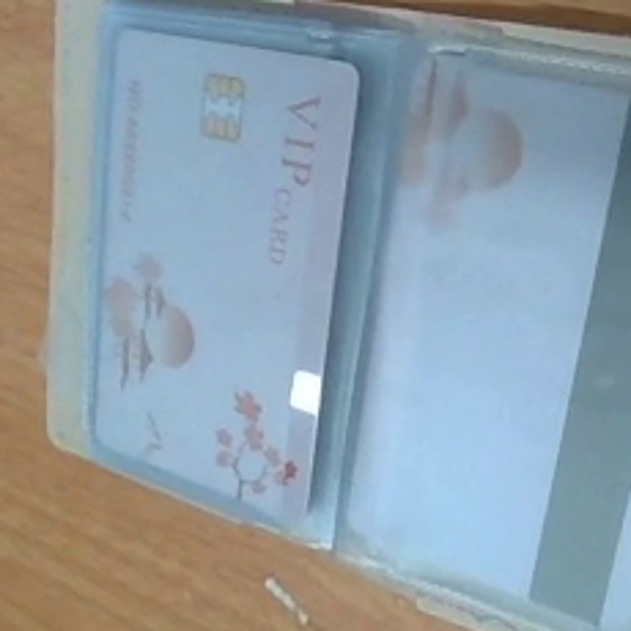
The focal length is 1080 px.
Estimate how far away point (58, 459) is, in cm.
25.5
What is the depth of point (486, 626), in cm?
19.0
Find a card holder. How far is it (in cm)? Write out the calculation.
Pixel: (459, 303)
Edges: (430, 606), (502, 26)
Apparent span = √((502 − 430)² + (606 − 26)²) = 584 px
True span ≈ 10.1 cm
Depth = focal length × true span ÷ apparent span = 1080 × 10.1 ÷ 584 = 18.7 cm
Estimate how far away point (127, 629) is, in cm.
25.3
